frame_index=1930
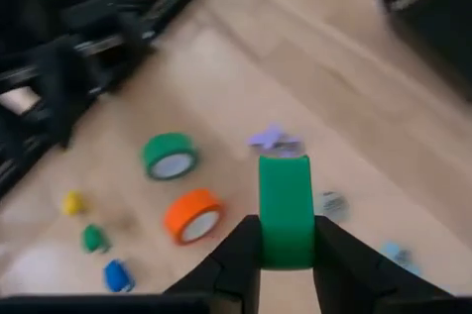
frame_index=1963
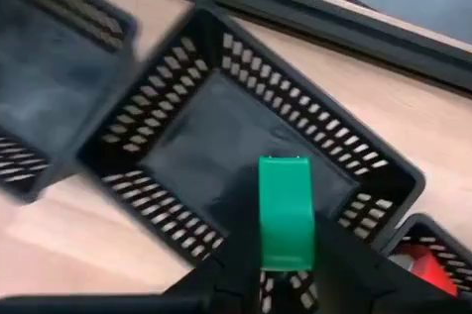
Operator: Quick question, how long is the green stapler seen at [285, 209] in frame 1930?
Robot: 3.6 cm
